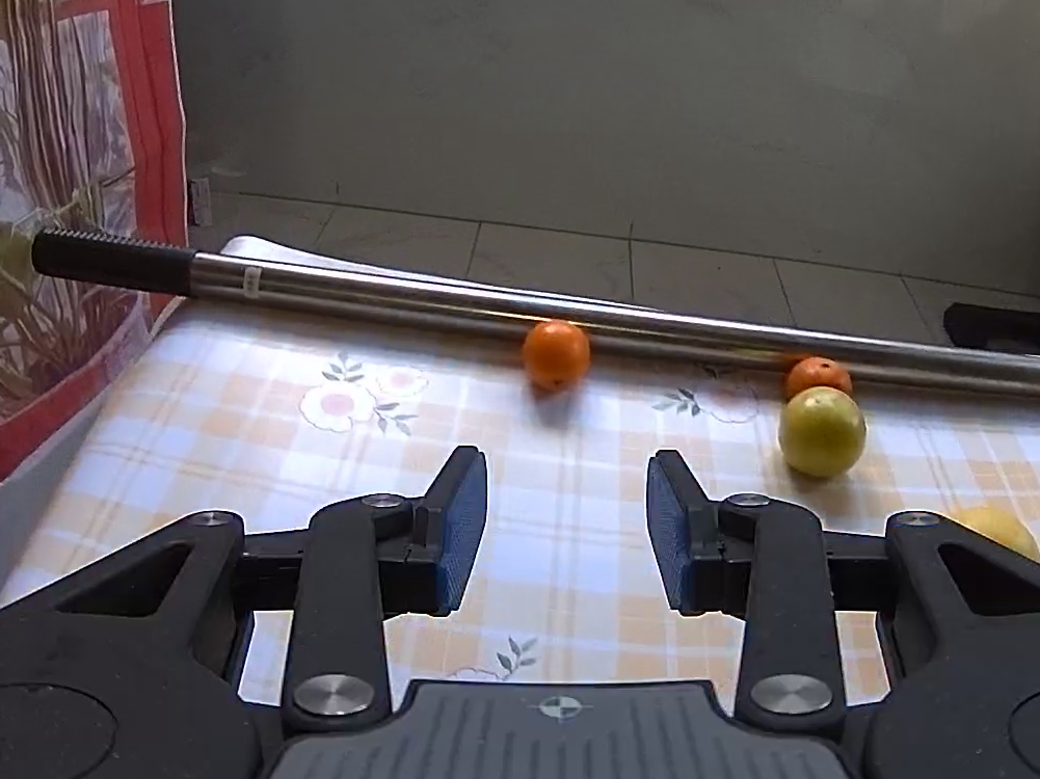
Seen from the camera, the orange near (556, 347) lies at a depth of 0.411 metres.
The orange near (556, 347) is approximately 0.037 metres in width.
